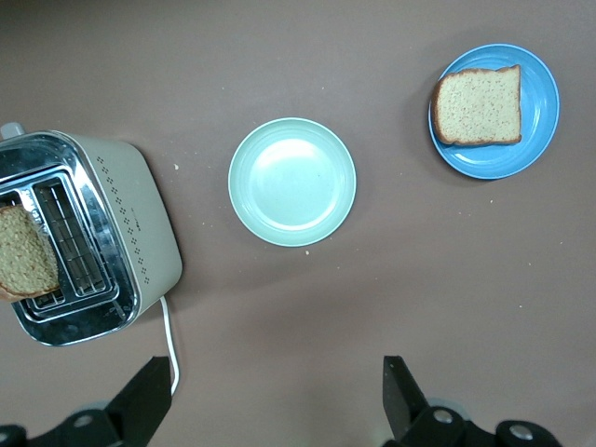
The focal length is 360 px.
Measured across, the blue plate at (292, 172) comes to 198 mm.
Of the bread slice at (475, 106) and the toaster, the one in front from the camera's view is the toaster.
